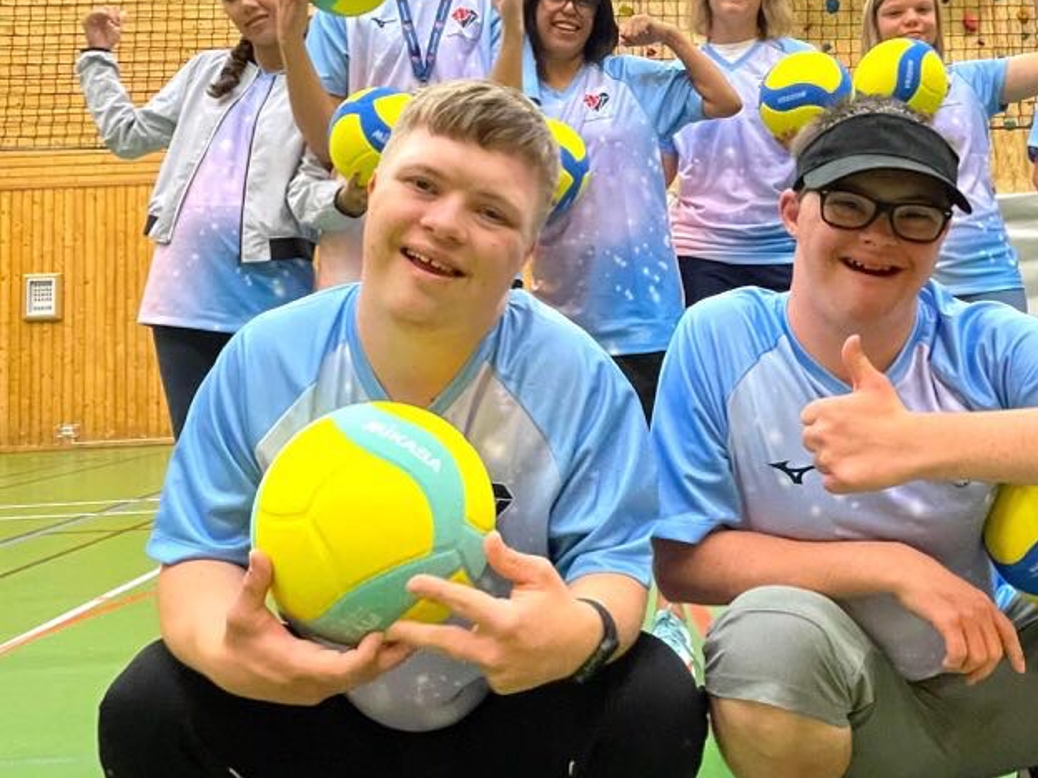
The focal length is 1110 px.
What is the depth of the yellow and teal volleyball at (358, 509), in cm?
132.4
